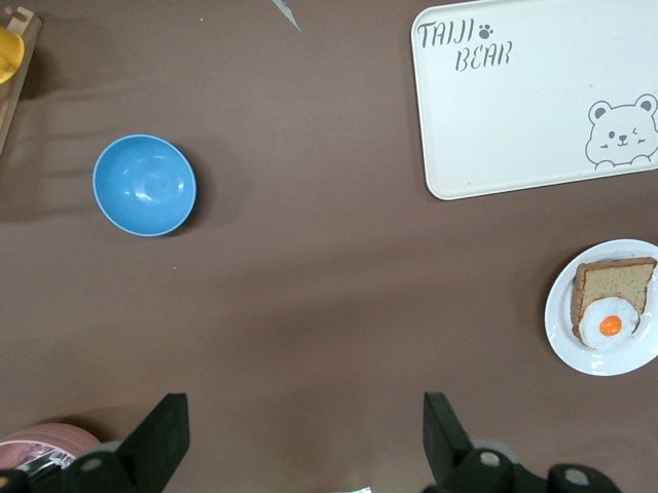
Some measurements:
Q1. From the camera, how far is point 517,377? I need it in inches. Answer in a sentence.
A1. The camera is separated from point 517,377 by 25.9 in.

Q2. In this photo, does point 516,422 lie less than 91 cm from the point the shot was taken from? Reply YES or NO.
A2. YES

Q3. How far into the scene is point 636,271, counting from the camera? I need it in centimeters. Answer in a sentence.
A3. The distance between the lens and point 636,271 is 56.8 cm.

